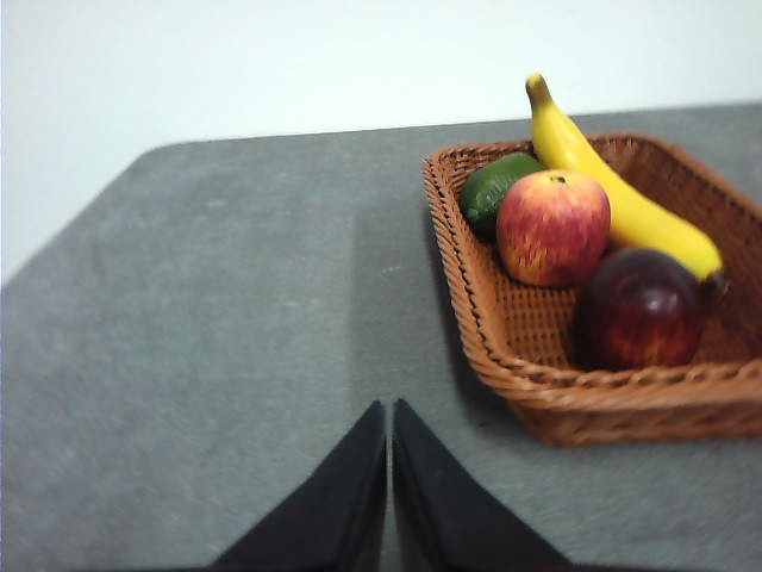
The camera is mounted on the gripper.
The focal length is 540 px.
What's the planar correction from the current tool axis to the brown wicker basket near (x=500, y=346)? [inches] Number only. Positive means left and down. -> (-1.8, 1.3)
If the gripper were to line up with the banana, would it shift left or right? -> right
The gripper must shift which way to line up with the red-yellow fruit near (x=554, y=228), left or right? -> right
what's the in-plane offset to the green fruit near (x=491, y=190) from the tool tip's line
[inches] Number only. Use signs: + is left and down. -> (-2.8, -0.1)
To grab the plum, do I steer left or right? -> right
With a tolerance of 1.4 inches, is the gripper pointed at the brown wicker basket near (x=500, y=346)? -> no
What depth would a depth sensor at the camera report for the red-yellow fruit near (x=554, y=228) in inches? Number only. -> 12.5
